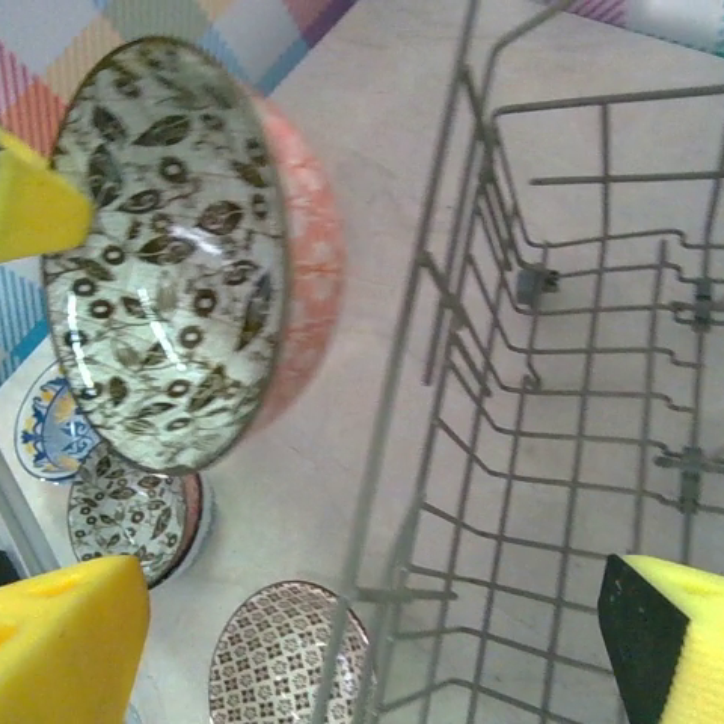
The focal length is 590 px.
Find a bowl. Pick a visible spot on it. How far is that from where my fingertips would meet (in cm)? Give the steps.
Where the fingertips would meet: pixel (374, 587), depth: about 9.3 cm
Bowl: pixel (169, 249), depth: about 21.5 cm
Ahead = object depth - fingertip depth = 21.5 - 9.3 = 12.2 cm
Right of the fingertips: about -7.3 cm
Down from the fingertips: about -7.7 cm
Straight-line distance = sqrt(ahead^2 + right^2 + down^2) = sqrt(12.2^2 + (-7.3)^2 + (-7.7)^2) = 16.2 cm
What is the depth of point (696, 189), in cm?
44.5
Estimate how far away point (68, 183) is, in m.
0.19
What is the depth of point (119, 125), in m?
0.18
